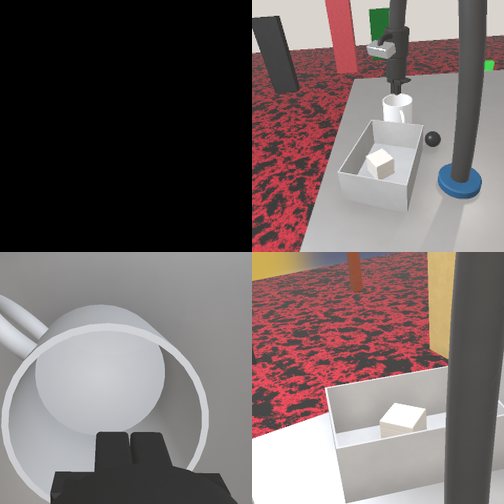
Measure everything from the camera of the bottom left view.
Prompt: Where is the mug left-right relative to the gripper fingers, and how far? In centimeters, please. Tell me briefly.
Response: Roughly 1.8 centimeters to the left for the mug.

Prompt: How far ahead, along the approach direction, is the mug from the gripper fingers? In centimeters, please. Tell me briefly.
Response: Close to 9.9 centimeters.

